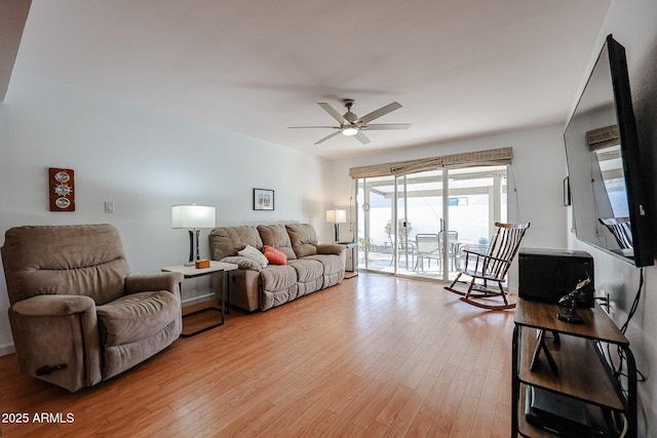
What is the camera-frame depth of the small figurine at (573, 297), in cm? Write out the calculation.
Edges: (585, 278), (577, 324)
Actual span parallel to the image plane: about 23.3 cm
Apparent span = sqrt((585 - 577)^2 + (324 - 278)^2) = 47 px
Focal length: about 270 px
Depth = focal length * actual span / apparent span = 270 * 23.3 / 47 = 133.9 cm
